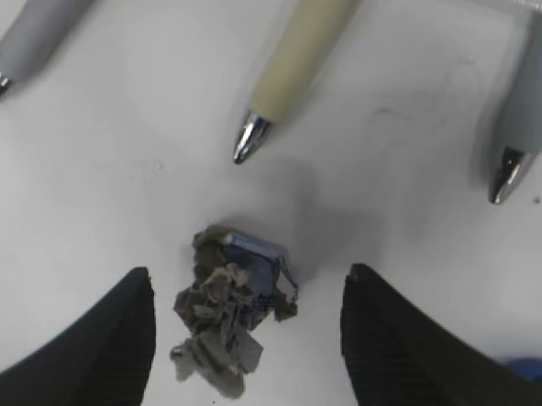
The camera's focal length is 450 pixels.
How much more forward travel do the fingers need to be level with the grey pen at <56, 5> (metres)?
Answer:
0.023
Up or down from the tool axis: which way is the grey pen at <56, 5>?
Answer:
up
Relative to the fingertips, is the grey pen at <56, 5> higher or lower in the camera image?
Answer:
higher
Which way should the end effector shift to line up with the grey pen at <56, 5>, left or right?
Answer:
left
